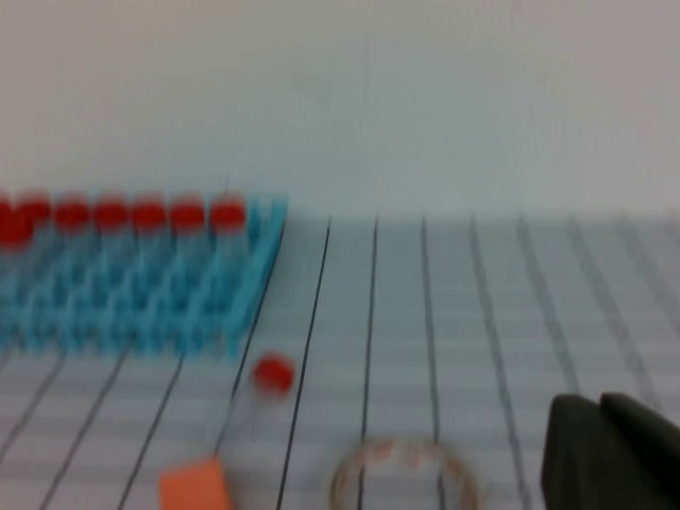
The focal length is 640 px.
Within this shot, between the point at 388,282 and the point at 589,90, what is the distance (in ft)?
0.854

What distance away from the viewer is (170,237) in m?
0.563

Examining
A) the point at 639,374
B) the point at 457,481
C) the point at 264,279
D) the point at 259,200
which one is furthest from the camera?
the point at 259,200

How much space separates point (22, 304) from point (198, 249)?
154 mm

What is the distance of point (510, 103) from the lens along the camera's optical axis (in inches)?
24.33

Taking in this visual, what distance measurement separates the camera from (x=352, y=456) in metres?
0.405

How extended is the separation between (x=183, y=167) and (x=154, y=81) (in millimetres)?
93

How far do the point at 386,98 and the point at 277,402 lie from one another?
0.318 meters

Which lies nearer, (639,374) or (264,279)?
(639,374)

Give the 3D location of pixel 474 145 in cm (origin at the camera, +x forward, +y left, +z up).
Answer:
(64.4, -14.3, 11.8)

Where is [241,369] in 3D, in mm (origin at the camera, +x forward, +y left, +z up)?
(502, 70, -84)

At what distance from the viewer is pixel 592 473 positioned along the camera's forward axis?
86mm

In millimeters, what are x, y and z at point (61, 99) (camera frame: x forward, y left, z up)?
(657, 274, 166)

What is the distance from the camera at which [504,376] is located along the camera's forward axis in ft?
1.583

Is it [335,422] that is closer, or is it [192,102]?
[335,422]

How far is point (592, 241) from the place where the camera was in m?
0.634

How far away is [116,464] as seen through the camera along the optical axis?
16.90 inches

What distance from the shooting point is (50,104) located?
66.1cm

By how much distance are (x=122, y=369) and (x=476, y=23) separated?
16.77 inches

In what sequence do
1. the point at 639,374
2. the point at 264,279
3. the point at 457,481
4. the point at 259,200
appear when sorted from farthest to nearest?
the point at 259,200 > the point at 264,279 > the point at 639,374 > the point at 457,481

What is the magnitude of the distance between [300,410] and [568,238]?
34.1 cm

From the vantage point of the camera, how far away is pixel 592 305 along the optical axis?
1.807 feet
